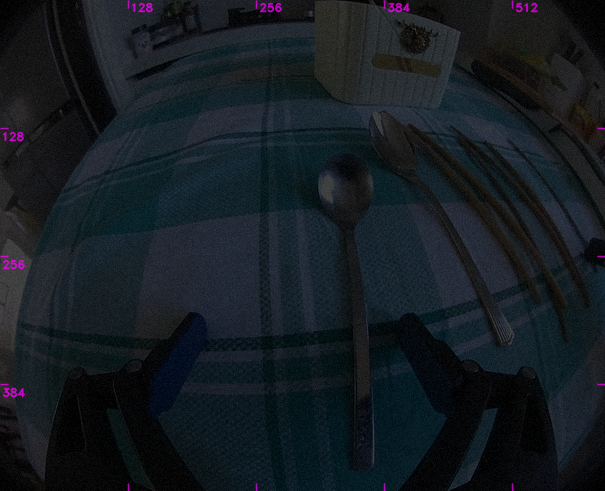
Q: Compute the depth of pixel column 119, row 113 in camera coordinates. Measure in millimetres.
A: It's about 284 mm away.
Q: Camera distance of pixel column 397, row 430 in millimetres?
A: Around 82 mm.
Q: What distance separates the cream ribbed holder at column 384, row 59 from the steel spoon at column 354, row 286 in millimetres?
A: Around 236 mm.
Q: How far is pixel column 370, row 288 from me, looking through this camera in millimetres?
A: Looks like 123 mm.
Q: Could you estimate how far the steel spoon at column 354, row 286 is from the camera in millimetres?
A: It's roughly 123 mm from the lens.
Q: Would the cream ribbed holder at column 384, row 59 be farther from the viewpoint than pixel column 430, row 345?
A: yes
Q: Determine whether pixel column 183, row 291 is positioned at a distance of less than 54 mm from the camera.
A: no
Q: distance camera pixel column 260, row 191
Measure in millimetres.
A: The camera is 160 mm from pixel column 260, row 191.
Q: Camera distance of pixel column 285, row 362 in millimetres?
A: 103 mm from the camera.
